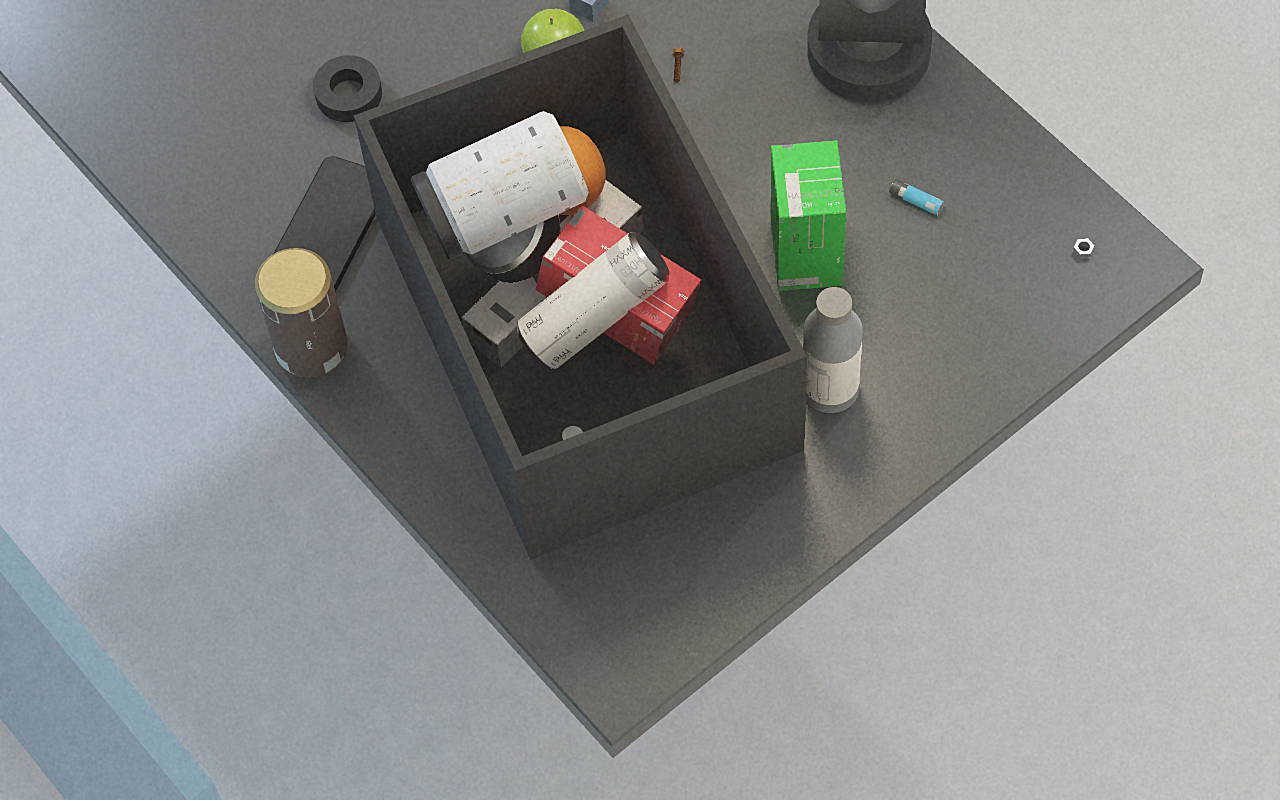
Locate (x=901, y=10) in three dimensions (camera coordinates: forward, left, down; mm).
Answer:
(2576, -236, -352)

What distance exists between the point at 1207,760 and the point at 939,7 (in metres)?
1.054

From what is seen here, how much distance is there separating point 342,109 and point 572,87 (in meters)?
0.242

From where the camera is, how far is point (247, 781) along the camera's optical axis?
3172 mm

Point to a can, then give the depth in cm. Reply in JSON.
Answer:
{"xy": [592, 300], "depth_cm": 241.8}

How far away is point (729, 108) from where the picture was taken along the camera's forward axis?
267.5 centimetres

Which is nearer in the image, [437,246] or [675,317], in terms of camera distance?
[675,317]

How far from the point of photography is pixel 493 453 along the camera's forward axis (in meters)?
2.423

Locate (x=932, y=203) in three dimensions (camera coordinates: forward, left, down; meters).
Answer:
(2.601, -0.267, -0.179)

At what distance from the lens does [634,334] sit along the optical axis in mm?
2461

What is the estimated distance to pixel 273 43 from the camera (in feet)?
8.959

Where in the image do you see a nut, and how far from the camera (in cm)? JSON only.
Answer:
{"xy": [1082, 253], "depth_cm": 257.6}

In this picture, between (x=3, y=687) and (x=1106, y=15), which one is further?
(x=1106, y=15)

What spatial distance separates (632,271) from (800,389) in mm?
173

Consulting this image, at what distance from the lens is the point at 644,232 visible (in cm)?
261.1

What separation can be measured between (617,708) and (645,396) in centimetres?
29.7

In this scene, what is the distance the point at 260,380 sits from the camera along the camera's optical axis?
341.4 cm

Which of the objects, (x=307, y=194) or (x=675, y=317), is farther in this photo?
(x=307, y=194)

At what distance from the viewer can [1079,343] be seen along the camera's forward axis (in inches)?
100.08
